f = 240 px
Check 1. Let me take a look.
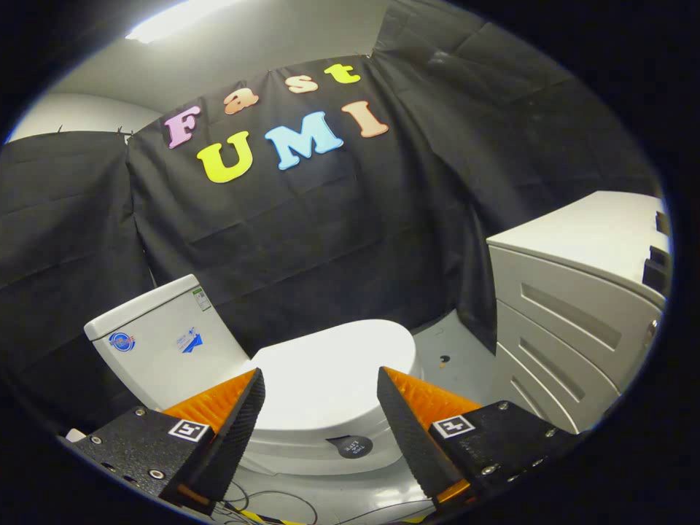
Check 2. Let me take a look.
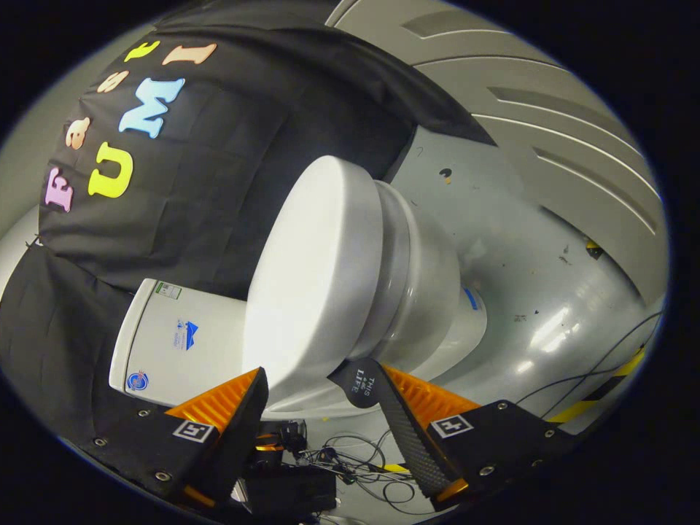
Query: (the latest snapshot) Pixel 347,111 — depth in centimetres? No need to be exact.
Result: 81 cm
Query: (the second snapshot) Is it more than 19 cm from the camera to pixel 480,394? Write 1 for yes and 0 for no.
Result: 1
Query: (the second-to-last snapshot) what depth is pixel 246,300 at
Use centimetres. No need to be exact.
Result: 109 cm
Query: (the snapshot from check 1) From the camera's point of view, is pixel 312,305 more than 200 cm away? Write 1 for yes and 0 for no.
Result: 0
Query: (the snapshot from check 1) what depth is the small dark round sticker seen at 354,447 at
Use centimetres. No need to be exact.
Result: 19 cm
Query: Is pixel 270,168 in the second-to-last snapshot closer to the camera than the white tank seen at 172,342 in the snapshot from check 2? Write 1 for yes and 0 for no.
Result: 0
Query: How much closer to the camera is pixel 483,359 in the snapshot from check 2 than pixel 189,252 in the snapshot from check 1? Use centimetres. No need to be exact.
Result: 66 cm
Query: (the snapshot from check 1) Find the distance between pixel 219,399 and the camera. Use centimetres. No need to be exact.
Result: 9 cm
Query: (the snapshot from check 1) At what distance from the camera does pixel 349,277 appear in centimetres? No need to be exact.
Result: 113 cm
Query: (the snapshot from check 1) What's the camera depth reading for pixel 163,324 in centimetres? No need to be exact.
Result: 37 cm
